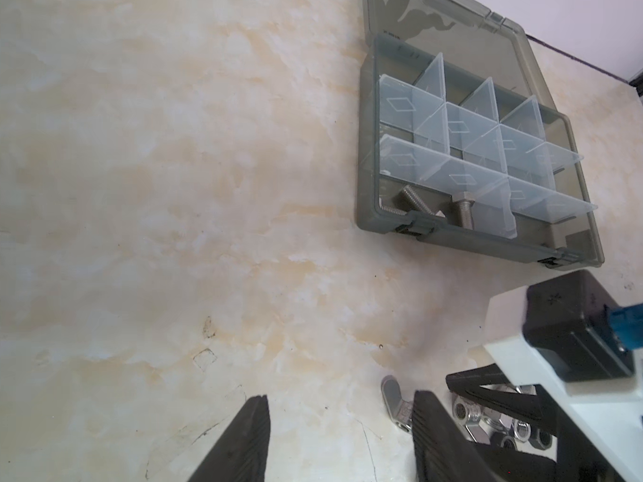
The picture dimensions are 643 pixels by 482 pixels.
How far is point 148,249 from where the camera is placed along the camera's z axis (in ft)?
0.79

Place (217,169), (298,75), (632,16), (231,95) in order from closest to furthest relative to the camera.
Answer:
(217,169)
(231,95)
(298,75)
(632,16)

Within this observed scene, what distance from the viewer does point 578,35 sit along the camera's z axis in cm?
57.4

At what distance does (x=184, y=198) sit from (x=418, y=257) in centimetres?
22.3

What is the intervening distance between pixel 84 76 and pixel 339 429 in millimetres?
329

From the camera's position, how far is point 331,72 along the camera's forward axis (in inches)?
13.78

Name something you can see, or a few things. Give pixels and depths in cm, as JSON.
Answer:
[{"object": "containers", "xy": [468, 144], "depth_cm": 36.9}]

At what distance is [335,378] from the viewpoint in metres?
0.26

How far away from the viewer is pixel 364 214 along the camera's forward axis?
0.915 feet

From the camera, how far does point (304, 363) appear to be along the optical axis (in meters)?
0.25

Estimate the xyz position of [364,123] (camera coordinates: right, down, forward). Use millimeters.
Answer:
(44, -108, 309)

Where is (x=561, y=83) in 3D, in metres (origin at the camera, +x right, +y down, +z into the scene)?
(0.424, -0.260, 0.530)

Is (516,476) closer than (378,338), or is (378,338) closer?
(516,476)

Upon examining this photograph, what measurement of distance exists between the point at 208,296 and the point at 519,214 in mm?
373

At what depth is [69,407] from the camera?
20.2cm

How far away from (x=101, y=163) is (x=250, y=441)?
24.4cm

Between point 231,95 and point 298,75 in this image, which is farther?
point 298,75

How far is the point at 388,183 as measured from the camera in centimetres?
33.0
